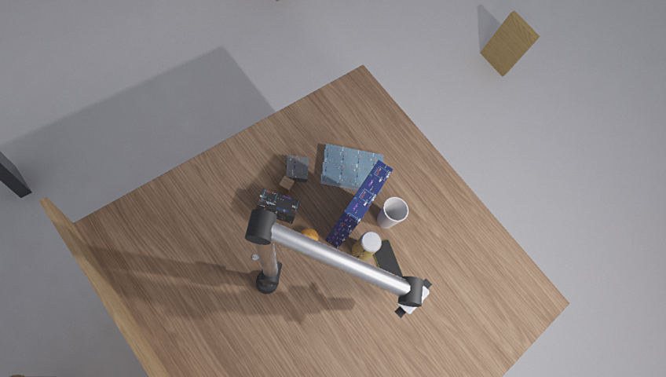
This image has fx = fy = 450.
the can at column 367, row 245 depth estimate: 1.4 metres
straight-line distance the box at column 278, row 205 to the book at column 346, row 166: 0.3 metres
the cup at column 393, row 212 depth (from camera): 1.5 metres
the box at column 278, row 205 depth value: 1.4 metres
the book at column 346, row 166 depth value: 1.6 metres
